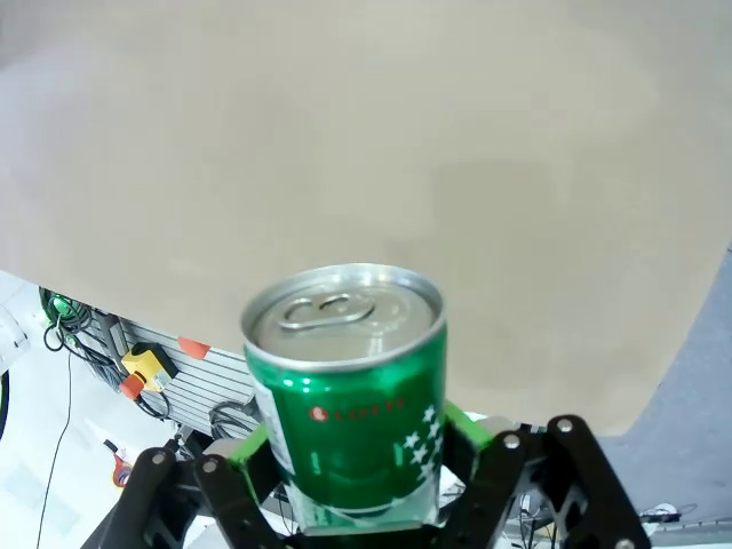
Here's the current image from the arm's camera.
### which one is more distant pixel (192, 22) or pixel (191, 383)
Pixel (191, 383) lies farther out.

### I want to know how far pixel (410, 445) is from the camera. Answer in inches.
It's about 3.8 in away.

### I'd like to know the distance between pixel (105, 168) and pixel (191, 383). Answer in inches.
They're about 21.3 in apart.

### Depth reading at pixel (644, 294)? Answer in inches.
It's roughly 6.5 in from the lens.

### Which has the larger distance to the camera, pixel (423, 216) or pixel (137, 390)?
Pixel (137, 390) sits farther back.

